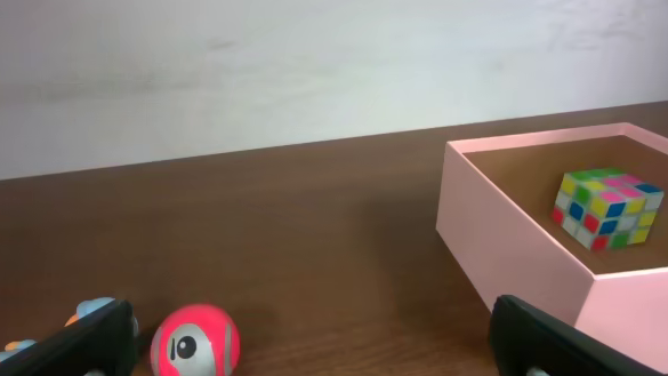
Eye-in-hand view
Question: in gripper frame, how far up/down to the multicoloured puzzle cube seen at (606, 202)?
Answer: For the arm to point straight at the multicoloured puzzle cube seen at (606, 202), its up/down shift in the gripper's own frame is 8.1 cm down.

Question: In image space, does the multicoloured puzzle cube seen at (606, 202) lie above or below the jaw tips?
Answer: In the photo, the multicoloured puzzle cube seen at (606, 202) is above the jaw tips.

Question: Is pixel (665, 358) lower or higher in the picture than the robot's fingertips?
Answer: In the picture, pixel (665, 358) appears lower than the robot's fingertips.

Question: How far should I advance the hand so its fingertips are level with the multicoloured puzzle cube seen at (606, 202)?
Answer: The multicoloured puzzle cube seen at (606, 202) is 20.9 cm ahead.

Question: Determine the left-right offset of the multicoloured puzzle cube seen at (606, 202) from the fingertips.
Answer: I'd say 25.0 cm right.

